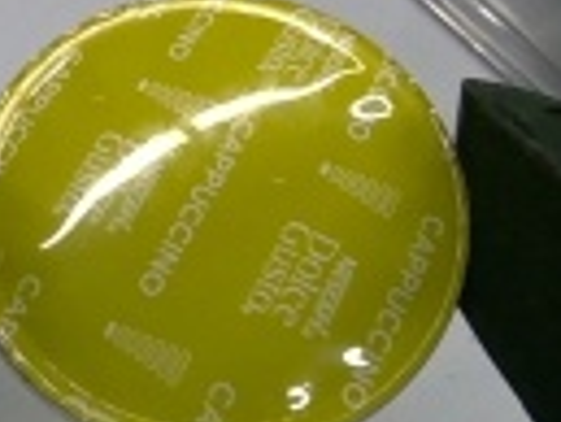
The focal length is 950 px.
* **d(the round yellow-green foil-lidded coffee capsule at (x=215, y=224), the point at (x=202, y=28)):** 23 millimetres
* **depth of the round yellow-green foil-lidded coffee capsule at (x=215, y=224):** 97 millimetres
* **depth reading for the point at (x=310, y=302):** 97 millimetres
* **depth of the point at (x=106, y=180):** 96 millimetres
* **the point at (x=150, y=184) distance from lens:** 97 millimetres
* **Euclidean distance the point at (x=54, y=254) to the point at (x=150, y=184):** 12 millimetres
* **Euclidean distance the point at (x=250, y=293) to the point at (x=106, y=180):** 18 millimetres
